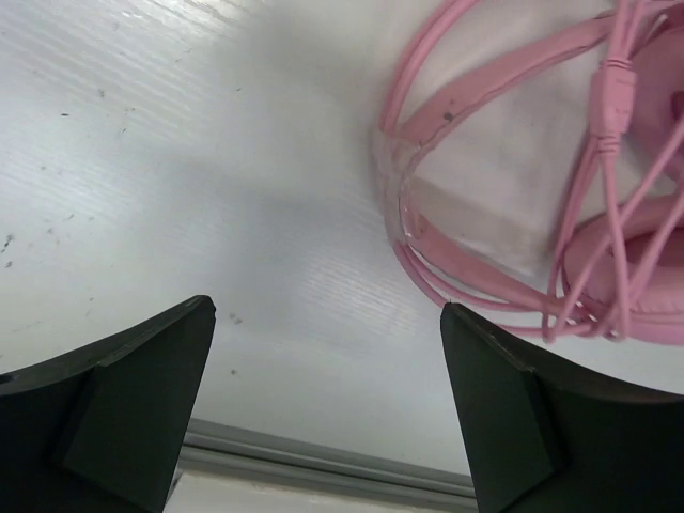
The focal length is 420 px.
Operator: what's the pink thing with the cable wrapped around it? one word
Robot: headphones
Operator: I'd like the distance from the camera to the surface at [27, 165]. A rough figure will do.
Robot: The camera is 188 mm from the surface at [27, 165].
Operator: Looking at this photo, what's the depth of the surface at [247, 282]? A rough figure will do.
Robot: 237 mm, roughly.
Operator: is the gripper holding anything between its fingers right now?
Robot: no, it's empty
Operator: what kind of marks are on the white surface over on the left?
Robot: small dark specks
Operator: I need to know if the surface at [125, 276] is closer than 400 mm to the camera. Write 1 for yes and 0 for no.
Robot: 1
